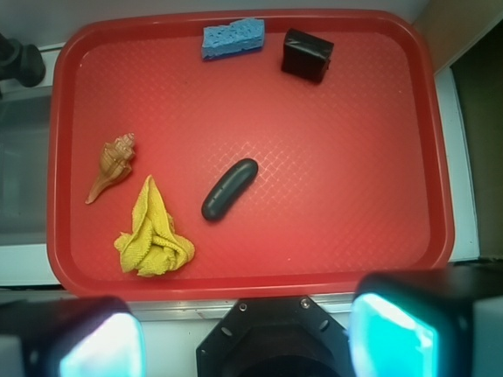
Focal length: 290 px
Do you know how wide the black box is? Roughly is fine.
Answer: 5 cm
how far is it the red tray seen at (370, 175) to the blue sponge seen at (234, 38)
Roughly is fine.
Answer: 20 cm
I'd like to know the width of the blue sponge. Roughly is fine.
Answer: 3 cm
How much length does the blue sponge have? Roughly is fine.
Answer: 7 cm
